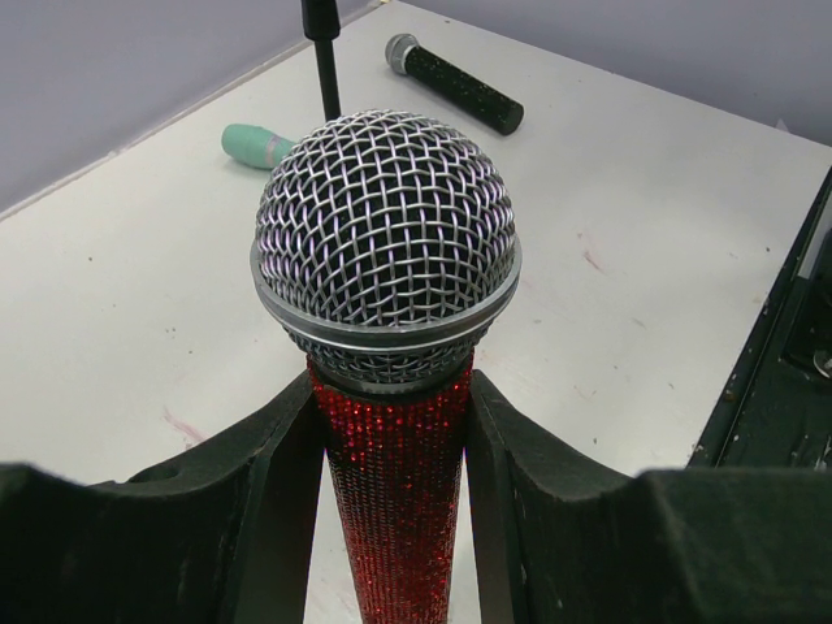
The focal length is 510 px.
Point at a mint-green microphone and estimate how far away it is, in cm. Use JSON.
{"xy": [252, 146], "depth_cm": 57.5}
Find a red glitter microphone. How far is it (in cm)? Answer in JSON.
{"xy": [385, 252], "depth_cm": 8.5}
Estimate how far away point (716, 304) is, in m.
0.478
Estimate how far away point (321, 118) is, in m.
0.665
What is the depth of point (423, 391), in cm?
10.7
